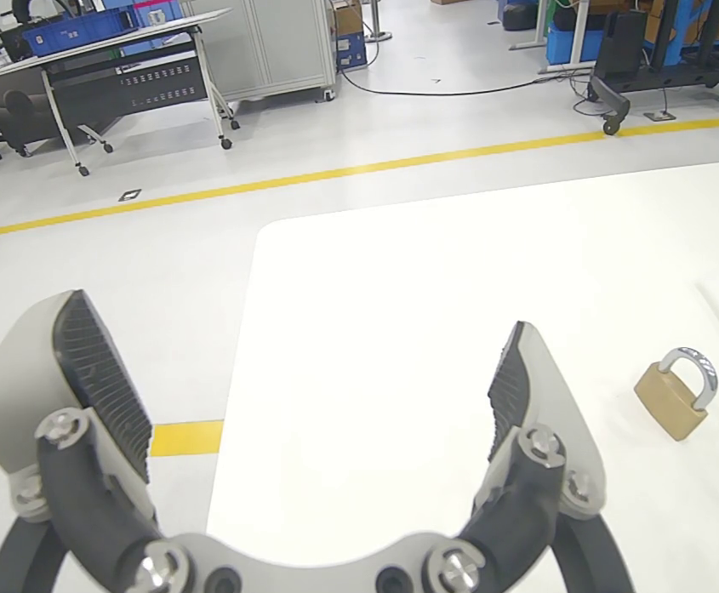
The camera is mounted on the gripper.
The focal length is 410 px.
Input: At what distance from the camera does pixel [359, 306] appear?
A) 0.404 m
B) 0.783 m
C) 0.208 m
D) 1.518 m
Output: A
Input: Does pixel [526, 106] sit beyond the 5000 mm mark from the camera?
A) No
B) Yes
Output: A
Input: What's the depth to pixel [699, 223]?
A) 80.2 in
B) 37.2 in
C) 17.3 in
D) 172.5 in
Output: C
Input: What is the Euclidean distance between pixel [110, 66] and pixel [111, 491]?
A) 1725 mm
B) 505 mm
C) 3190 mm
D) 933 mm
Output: C
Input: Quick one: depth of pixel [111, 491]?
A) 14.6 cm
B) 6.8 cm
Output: B
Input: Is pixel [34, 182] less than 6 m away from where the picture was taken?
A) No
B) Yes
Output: B
